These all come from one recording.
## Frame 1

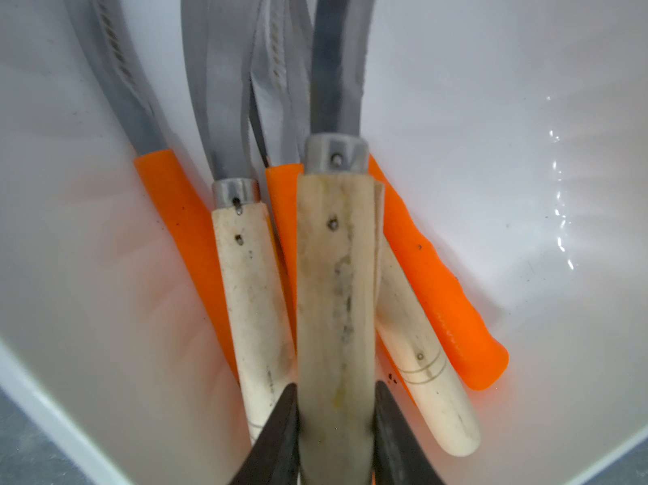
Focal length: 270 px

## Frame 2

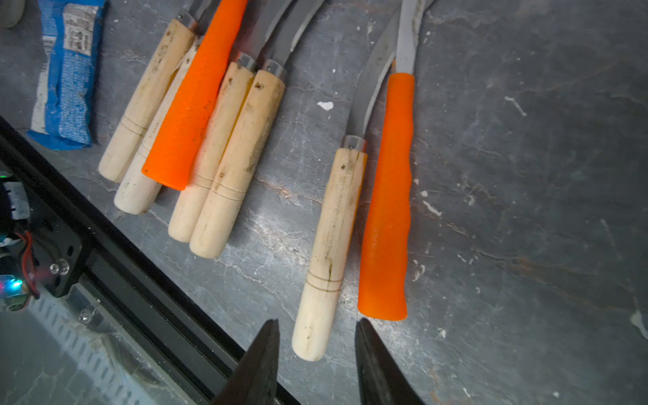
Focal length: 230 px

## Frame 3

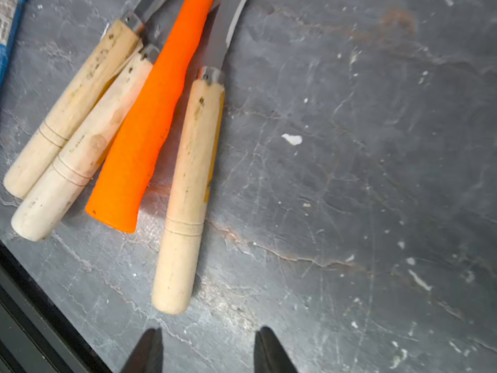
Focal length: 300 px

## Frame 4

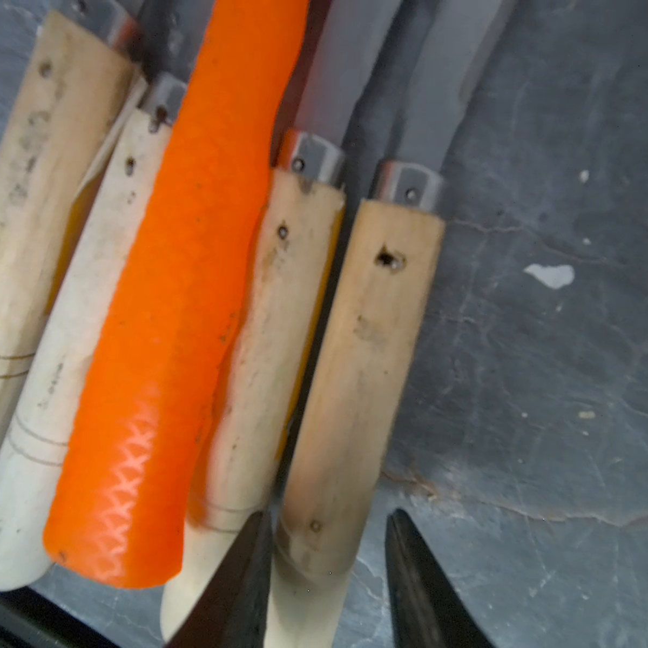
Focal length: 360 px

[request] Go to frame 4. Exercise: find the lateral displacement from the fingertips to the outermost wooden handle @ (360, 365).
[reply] right: 0.006 meters
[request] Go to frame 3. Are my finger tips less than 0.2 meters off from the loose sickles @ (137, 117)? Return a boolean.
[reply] true
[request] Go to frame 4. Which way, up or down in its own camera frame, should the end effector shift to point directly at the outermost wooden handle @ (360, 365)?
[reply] up
